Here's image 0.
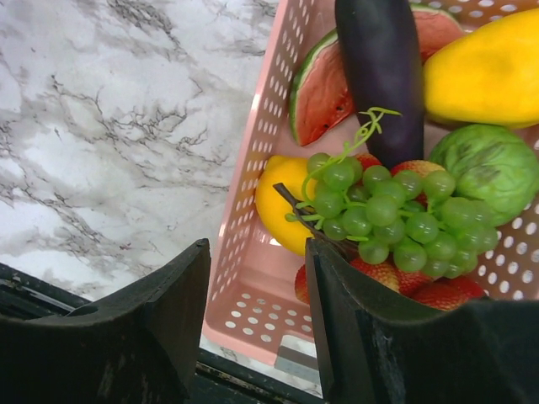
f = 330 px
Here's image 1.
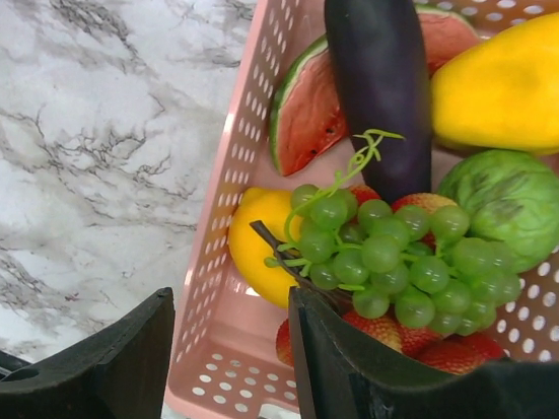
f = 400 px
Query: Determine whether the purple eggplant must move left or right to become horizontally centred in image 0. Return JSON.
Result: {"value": "left"}
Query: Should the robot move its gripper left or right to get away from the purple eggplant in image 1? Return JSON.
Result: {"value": "left"}
